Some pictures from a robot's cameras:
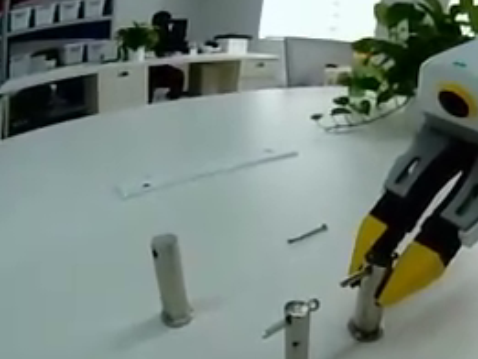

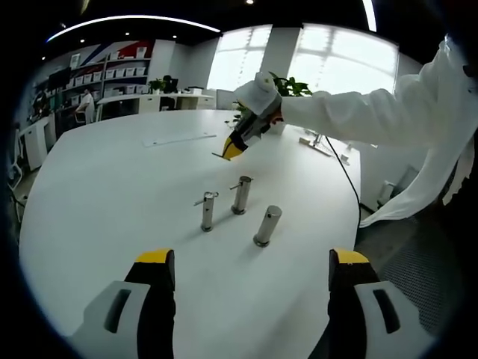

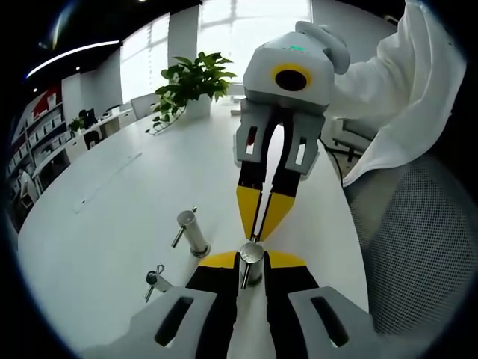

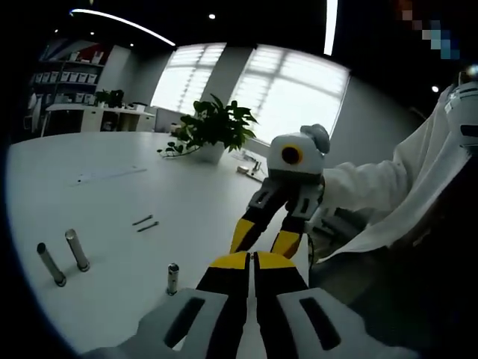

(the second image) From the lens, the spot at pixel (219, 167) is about 39.1 cm away.
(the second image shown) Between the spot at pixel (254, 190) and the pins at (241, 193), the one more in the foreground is the pins at (241, 193).
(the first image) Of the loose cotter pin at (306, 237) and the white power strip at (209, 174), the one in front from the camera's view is the loose cotter pin.
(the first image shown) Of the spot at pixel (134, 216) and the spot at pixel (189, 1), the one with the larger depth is the spot at pixel (189, 1).
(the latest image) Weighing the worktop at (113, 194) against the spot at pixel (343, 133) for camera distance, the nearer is the worktop at (113, 194).
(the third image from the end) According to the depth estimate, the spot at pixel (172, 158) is 37.8 cm from the camera.
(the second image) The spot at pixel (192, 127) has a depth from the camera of 65.3 cm.
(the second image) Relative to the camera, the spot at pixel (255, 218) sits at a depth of 27.0 cm.
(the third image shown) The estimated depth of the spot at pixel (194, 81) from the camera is 61.0 cm.
